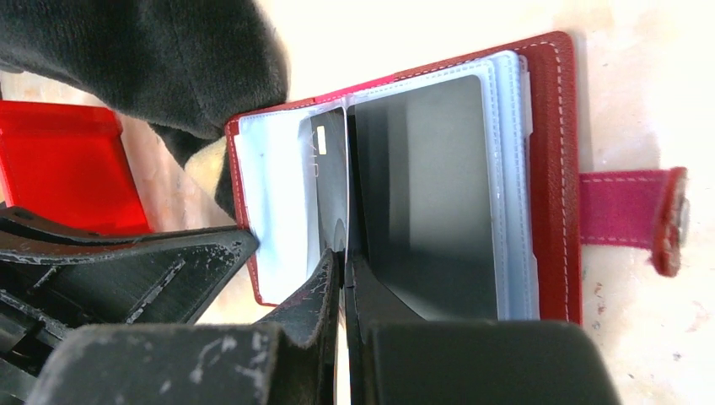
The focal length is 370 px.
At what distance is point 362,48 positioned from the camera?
0.149m

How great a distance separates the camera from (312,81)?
0.548ft

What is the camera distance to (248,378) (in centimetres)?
3.1

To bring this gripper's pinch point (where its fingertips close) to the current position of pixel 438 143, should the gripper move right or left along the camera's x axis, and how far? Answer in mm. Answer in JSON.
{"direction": "right", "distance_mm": 30}

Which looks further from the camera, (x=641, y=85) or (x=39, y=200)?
(x=39, y=200)

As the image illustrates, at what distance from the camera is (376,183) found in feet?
0.447

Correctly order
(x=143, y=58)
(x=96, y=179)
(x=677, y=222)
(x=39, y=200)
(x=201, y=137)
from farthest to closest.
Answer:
(x=96, y=179) > (x=39, y=200) > (x=201, y=137) > (x=143, y=58) > (x=677, y=222)

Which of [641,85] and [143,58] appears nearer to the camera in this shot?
[641,85]

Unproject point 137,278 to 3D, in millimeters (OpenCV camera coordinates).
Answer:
(-100, 33, 165)

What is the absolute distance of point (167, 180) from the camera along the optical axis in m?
0.262

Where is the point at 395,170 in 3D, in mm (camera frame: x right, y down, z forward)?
(13, -12, 130)

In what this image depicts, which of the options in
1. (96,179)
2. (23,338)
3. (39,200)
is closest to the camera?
(23,338)

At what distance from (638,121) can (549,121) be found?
22 mm

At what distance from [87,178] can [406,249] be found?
0.257m

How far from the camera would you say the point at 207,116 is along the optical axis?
179 mm

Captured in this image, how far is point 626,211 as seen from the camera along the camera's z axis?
0.102 metres

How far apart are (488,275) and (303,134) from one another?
0.096 metres

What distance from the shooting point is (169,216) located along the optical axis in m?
0.267

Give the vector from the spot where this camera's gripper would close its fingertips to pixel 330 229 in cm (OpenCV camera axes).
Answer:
(-0.8, -1.0, 0.6)

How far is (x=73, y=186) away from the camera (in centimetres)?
25.6

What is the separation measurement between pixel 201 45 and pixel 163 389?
0.557 ft

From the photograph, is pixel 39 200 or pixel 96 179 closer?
pixel 39 200

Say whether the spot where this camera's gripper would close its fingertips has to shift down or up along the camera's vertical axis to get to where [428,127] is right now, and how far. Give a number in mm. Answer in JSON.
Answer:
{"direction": "up", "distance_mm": 46}

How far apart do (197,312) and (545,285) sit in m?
0.153

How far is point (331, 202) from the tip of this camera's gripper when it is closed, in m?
0.023

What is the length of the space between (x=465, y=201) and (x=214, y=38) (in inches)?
5.29

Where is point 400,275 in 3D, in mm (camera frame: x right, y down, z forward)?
(16, 26, 134)
